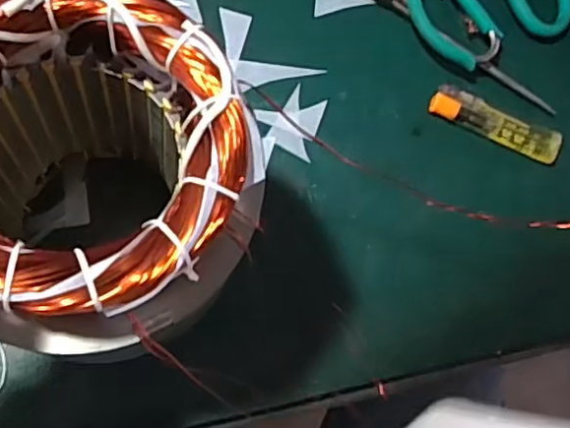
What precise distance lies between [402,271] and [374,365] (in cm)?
6.4

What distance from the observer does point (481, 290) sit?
40.2cm

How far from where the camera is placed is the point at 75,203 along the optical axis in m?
0.360

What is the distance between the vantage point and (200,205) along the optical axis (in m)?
0.211

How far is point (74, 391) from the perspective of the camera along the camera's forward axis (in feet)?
1.134

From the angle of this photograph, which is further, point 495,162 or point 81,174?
point 495,162

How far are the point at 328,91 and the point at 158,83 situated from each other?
0.194 metres

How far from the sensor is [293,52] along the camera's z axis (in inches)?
17.12

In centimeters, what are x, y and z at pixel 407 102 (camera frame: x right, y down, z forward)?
(8.0, -7.5, 43.4)

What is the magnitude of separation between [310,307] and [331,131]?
119 millimetres

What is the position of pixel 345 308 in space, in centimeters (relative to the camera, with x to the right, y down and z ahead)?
(3.5, 5.8, 38.3)

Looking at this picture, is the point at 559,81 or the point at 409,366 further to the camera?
the point at 559,81

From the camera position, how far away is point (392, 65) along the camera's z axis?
440 millimetres

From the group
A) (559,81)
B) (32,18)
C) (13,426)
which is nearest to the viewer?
(32,18)

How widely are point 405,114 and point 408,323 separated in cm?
14.2

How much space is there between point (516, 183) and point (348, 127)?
4.57 inches

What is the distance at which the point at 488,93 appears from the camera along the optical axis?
1.471ft

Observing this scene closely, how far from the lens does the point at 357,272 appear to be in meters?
0.392

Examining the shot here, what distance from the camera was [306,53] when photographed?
0.436 m

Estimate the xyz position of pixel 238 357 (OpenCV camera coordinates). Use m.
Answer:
(-0.029, 0.087, 0.369)

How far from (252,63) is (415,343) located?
212mm

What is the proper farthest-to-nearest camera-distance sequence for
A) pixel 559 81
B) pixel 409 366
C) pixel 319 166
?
pixel 559 81 → pixel 319 166 → pixel 409 366
